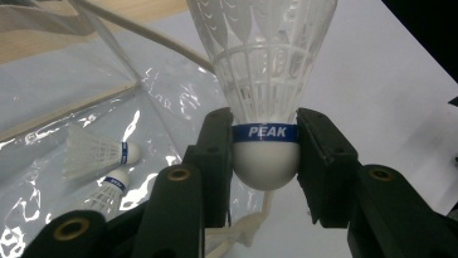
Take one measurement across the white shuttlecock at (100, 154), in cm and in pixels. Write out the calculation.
Real size ≈ 7.2 cm
Endpoints: (67, 151), (137, 159)
Size in the image = √((137 - 67)² + (159 - 151)²) = 70 px
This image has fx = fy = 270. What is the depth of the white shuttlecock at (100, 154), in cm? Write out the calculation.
Distance = focal length · real size / size in the image = 270 · 7.2 / 70 = 27.8 cm
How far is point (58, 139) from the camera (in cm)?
31.9
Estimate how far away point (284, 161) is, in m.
0.090
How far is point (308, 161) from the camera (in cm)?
8.6
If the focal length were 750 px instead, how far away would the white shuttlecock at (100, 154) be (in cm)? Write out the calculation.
Distance = focal length · real size / size in the image = 750 · 7.2 / 70 = 77.1 cm
